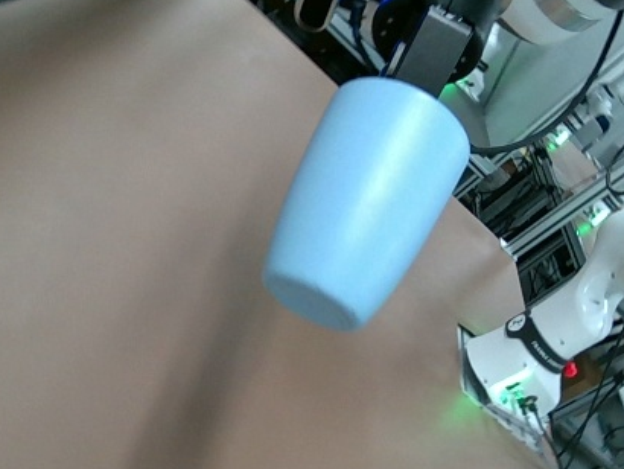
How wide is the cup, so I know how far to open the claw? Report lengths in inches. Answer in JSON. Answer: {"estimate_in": 3}
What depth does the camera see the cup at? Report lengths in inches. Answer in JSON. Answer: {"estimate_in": 11}
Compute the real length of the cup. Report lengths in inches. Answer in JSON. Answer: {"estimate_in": 5}
